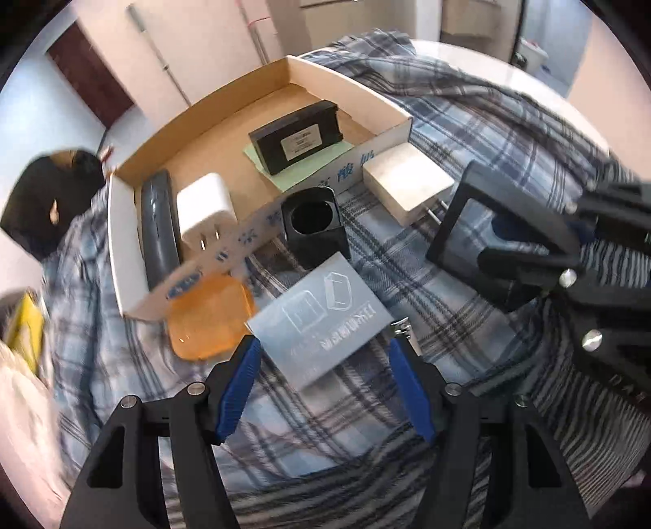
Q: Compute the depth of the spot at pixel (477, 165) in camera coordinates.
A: The depth is 88 mm.
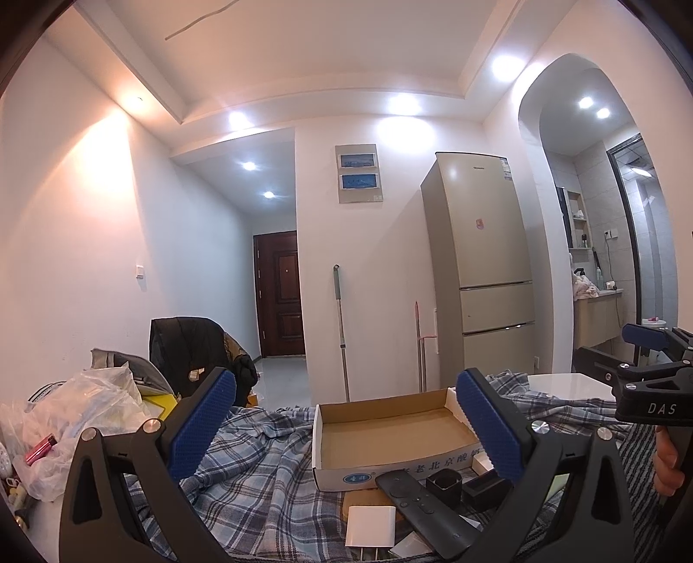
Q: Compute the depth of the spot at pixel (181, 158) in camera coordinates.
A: The depth is 1993 mm.
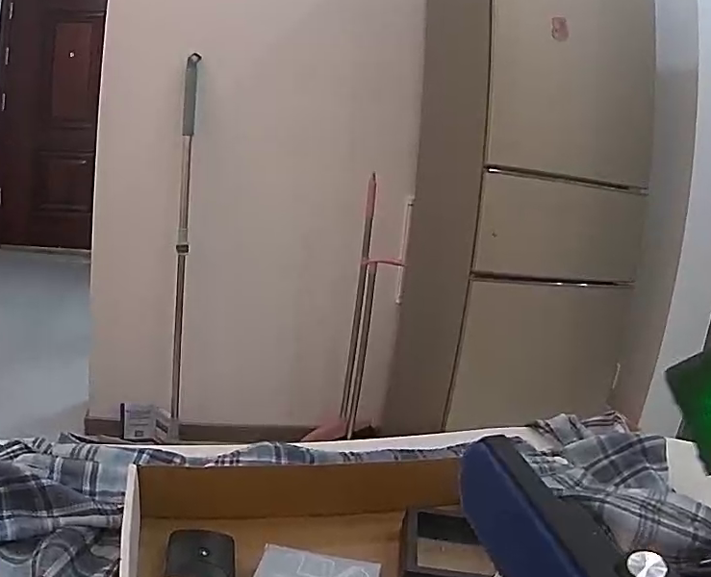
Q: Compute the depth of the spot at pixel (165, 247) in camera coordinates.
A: The depth is 1640 mm.
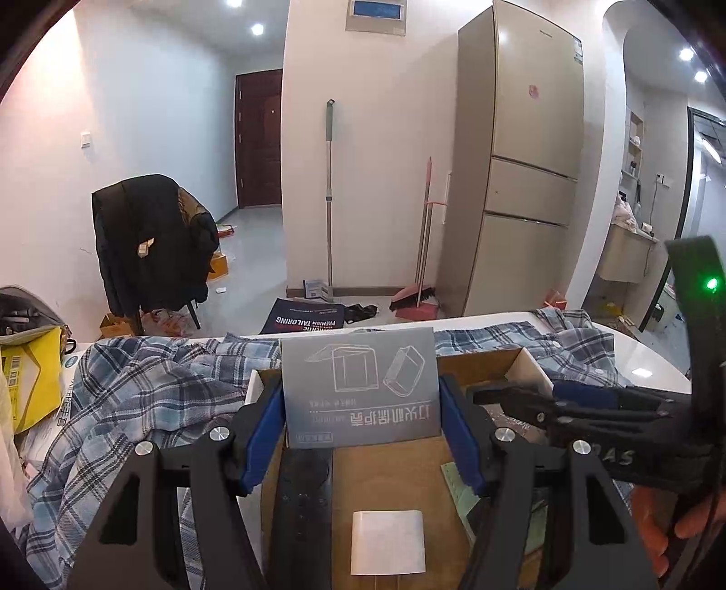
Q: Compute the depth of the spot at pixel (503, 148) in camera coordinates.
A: The depth is 915 mm.
